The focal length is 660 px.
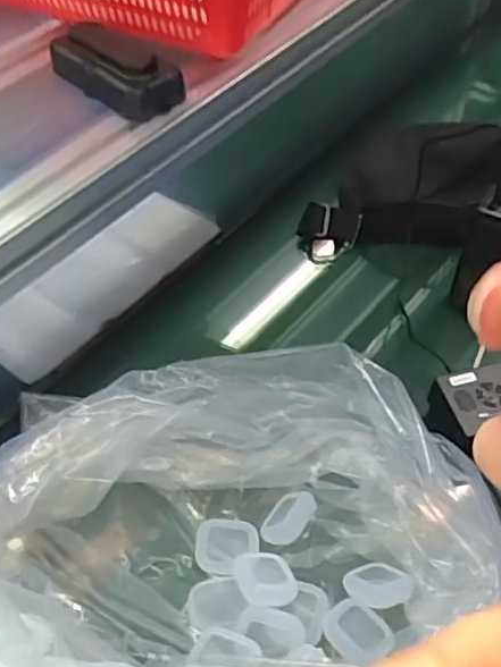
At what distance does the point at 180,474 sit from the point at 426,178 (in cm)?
53.1

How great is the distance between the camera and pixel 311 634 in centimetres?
51.6

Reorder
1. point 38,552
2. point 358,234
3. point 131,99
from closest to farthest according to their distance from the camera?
point 131,99, point 38,552, point 358,234

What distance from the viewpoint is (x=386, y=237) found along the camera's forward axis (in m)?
0.884

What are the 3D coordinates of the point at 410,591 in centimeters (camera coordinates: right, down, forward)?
(13.1, 21.5, 51.6)

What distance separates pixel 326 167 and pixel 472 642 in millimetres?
975

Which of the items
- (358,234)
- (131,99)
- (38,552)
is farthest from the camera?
(358,234)

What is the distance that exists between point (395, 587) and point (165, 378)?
264 millimetres

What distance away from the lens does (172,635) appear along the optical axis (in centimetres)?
52.1

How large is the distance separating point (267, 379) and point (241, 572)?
0.555ft

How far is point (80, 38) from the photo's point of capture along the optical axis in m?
0.516

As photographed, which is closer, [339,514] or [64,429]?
[64,429]

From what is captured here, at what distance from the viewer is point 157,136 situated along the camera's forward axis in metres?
0.496

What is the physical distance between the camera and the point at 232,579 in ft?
1.820

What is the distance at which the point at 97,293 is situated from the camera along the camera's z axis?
809 mm

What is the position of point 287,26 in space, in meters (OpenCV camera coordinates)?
(0.029, -0.232, 0.571)

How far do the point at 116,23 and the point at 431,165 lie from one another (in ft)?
1.583

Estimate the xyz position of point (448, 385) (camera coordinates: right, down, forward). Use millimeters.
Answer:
(193, 57, 651)

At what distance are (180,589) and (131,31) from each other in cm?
45.3

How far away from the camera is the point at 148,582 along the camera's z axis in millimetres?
560

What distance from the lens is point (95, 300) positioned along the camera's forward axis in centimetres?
80.9

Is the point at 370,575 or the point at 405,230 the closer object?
the point at 370,575

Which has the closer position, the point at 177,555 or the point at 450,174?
the point at 177,555
